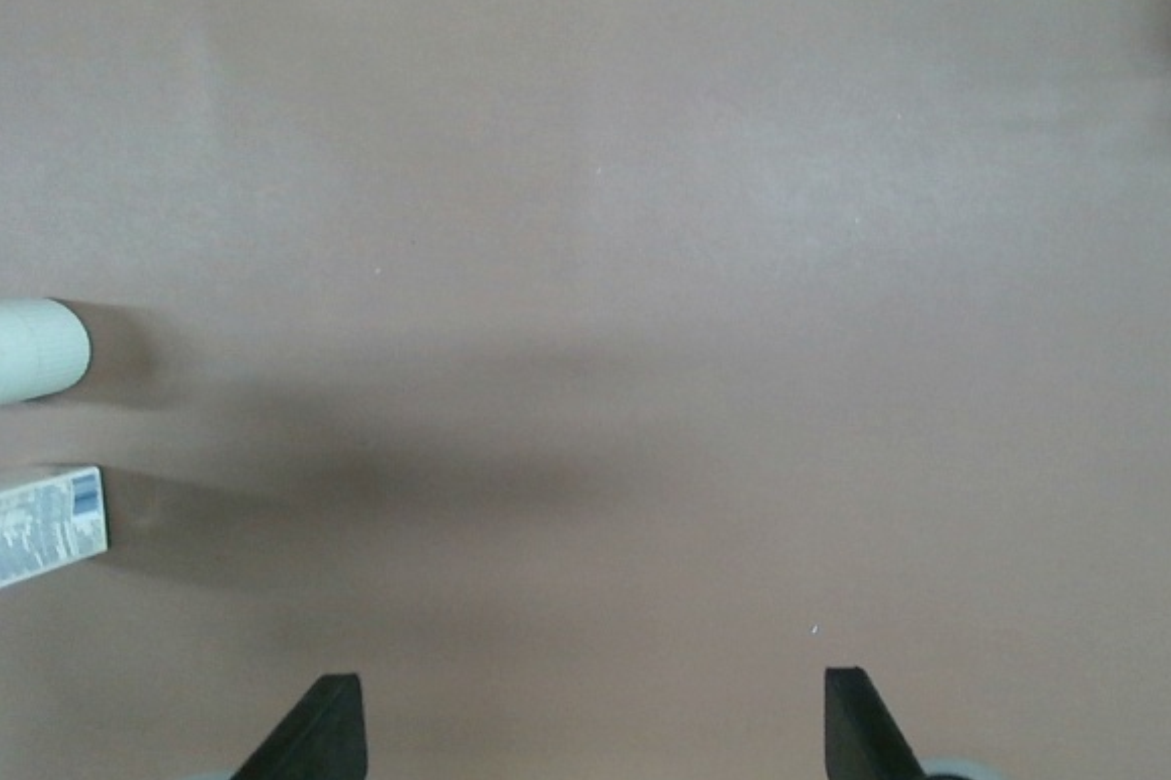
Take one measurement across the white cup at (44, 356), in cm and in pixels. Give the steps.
True size ≈ 7.3 cm
Edges: (44, 300), (44, 395)
Apparent size = 395 - 300 = 95 px
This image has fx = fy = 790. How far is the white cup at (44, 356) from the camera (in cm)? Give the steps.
Depth = focal length × true size / apparent size = 790 × 7.3 / 95 = 60.7 cm
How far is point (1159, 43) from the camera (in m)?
0.543
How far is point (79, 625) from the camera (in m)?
0.682
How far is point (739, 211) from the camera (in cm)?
58.2
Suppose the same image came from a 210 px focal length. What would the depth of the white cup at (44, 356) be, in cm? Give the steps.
Depth = focal length × true size / apparent size = 210 × 7.3 / 95 = 16.1 cm
